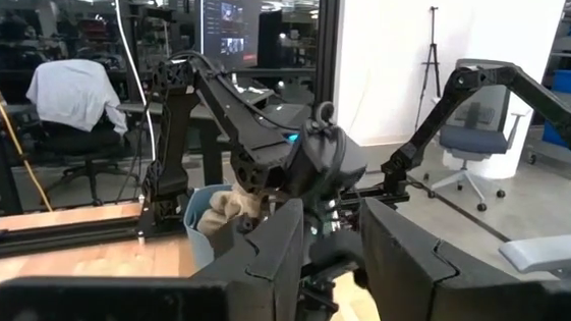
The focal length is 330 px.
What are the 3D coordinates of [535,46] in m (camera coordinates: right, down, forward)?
(2.239, -1.020, 2.783)

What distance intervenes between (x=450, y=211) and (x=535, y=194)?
0.980 m

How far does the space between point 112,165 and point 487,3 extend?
12.594 feet

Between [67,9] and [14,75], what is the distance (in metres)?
0.800

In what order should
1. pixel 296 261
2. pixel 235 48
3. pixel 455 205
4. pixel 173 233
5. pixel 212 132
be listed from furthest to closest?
pixel 455 205 > pixel 235 48 > pixel 212 132 > pixel 173 233 > pixel 296 261

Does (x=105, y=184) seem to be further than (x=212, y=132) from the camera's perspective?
Yes

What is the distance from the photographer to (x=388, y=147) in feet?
11.871

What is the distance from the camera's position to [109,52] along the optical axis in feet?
11.109

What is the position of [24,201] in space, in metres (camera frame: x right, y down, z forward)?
(-1.761, 0.275, 2.308)

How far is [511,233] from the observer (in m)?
2.225

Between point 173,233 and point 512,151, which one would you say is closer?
point 173,233

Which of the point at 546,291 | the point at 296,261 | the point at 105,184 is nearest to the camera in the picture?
the point at 546,291

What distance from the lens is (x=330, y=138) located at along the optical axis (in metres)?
0.347

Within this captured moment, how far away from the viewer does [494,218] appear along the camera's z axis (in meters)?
2.420

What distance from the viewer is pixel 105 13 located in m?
3.307

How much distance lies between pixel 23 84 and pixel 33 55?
363 mm

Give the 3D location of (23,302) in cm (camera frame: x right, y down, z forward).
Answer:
(-2.7, 1.5, 3.6)

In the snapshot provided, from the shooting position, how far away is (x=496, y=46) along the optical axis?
294.0 centimetres

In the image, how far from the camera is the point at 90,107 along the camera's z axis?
2.948 m

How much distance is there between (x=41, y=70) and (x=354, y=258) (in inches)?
135.57

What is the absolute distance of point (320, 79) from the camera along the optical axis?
2.583 ft

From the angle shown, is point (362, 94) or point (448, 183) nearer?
point (448, 183)

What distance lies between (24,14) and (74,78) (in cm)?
91.4
